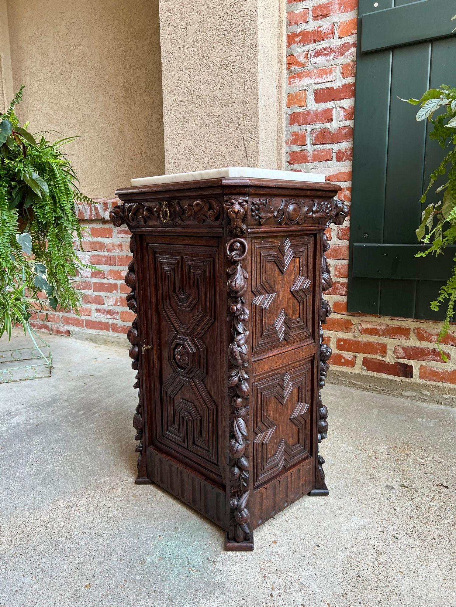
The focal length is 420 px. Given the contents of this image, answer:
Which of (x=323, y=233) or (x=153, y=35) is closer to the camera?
(x=323, y=233)

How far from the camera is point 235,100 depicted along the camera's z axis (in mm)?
2004

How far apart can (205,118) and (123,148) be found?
98cm

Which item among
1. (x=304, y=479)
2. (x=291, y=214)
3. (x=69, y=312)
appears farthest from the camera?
(x=69, y=312)

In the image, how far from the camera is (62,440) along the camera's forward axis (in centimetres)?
171

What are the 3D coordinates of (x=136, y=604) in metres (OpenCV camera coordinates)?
(-0.21, 0.69, 0.96)

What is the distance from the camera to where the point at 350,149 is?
204cm

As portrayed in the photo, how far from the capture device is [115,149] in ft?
9.51

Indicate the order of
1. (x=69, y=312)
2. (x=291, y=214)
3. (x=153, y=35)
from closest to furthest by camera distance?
1. (x=291, y=214)
2. (x=153, y=35)
3. (x=69, y=312)

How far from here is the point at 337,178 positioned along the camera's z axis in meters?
2.10

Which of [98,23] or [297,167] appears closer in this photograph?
[297,167]

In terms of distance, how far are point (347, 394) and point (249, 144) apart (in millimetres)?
1323

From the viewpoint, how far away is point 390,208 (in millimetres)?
1960

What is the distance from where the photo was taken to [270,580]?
3.34 ft

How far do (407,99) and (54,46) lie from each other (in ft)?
8.44

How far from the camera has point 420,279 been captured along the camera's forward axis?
1.91 m

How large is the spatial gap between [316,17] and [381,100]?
0.54 meters

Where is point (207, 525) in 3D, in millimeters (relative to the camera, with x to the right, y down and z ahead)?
(-59, 644, 1219)

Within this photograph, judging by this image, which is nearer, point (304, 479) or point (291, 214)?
point (291, 214)

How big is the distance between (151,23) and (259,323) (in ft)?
7.74

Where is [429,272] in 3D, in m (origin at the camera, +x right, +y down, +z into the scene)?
(0.91, -0.14, 1.89)

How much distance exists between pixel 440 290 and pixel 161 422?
1.21 m

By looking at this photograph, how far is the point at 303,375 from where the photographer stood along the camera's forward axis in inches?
50.9
